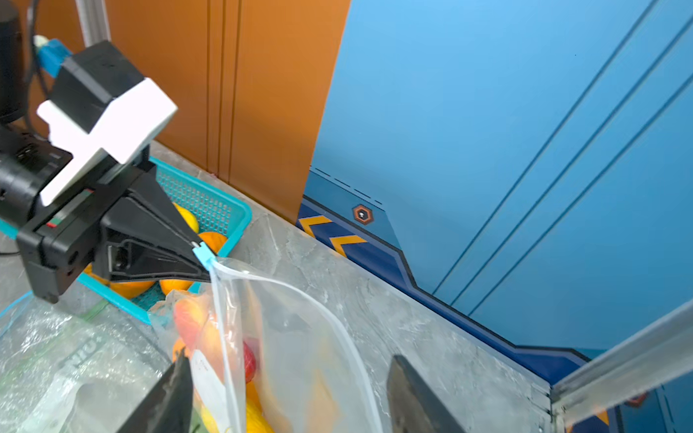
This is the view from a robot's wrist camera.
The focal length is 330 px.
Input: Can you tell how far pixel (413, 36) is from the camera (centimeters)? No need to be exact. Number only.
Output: 48
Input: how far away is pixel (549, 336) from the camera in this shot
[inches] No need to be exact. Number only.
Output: 27
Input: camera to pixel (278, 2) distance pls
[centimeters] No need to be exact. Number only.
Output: 51
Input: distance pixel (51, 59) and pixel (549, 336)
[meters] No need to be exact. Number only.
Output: 0.78
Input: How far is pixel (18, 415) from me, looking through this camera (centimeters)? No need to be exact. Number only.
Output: 40
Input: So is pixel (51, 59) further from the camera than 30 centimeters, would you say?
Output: nope
